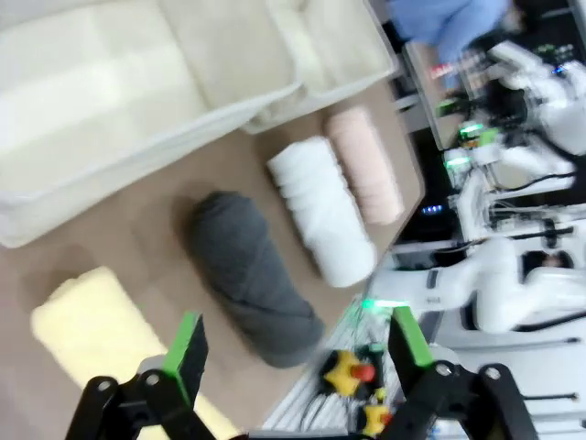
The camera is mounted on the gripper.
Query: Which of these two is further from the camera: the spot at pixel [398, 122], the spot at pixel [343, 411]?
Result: spot at pixel [398, 122]
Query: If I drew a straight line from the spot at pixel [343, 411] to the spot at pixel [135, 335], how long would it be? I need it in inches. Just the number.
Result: 27
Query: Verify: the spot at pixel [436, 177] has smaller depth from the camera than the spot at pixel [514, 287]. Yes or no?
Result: no
